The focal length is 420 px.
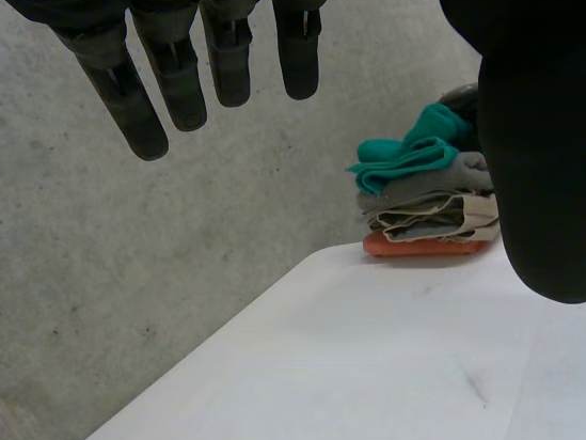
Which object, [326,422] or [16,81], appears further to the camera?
[16,81]

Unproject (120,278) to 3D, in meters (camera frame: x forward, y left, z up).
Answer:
(0.667, 0.273, -0.092)

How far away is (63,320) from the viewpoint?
1.970ft

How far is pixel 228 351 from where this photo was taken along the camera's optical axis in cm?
65.7

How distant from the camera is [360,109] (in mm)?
1240

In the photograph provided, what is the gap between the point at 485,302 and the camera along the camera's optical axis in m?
0.478

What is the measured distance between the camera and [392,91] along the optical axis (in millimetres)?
1402

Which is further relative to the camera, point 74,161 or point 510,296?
point 74,161

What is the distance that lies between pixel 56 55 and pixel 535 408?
76.3 cm

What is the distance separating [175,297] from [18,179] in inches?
11.53

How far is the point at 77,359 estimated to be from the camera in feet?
1.983

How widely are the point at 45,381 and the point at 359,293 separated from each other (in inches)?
18.15

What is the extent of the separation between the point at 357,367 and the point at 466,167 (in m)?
0.308

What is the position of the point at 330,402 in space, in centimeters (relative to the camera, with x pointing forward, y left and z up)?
(42.7, -3.9, -18.9)

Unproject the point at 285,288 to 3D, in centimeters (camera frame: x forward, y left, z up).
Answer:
(82.2, 1.4, -13.6)

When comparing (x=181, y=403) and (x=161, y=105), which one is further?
(x=161, y=105)

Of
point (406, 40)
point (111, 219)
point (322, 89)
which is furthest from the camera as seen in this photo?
point (406, 40)

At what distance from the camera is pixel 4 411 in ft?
1.756

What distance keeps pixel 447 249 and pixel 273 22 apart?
0.720 metres

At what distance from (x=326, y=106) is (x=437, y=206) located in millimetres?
631

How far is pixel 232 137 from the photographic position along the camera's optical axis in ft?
2.886

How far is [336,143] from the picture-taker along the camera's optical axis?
3.712 ft

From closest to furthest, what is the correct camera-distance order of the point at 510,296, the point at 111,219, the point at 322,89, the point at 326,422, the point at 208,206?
the point at 326,422
the point at 510,296
the point at 111,219
the point at 208,206
the point at 322,89
